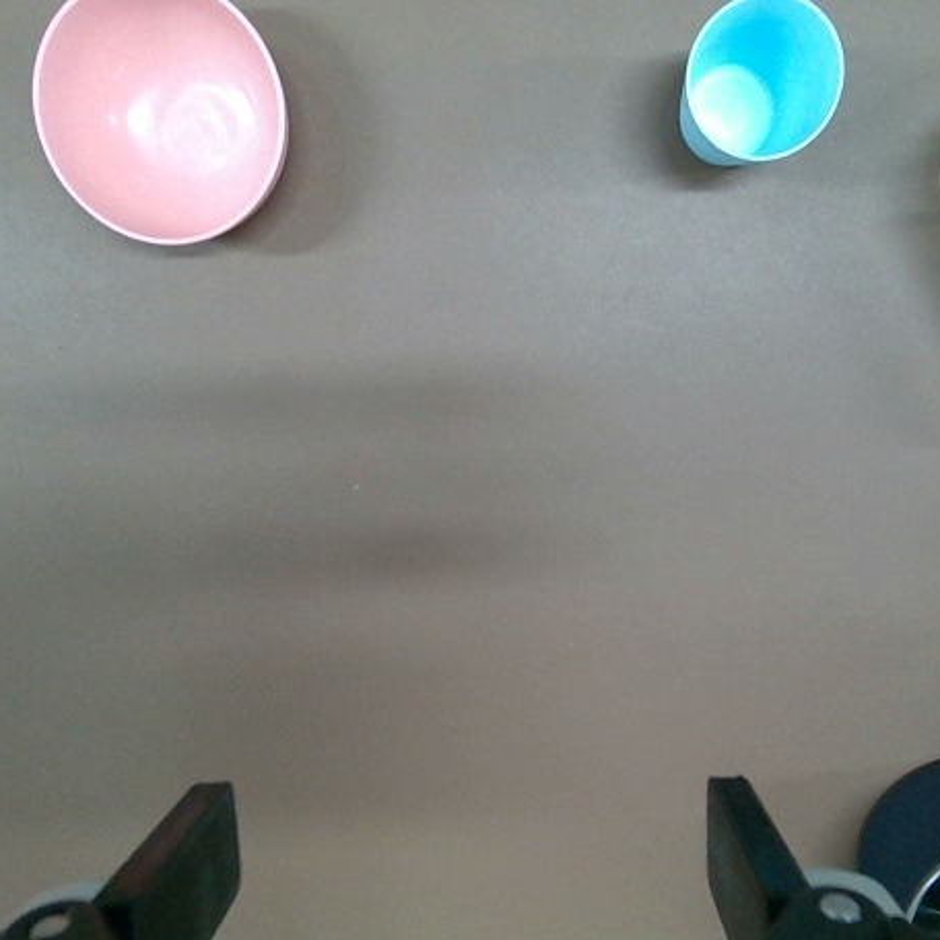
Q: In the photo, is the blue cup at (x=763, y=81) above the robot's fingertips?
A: Yes.
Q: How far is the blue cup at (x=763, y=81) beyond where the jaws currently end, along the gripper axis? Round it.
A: 0.32 m.
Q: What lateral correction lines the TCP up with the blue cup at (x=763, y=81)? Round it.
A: 0.15 m right.
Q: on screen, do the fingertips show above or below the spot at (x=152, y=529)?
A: Below.
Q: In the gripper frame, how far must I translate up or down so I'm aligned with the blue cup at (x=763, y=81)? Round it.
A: 0.26 m up.
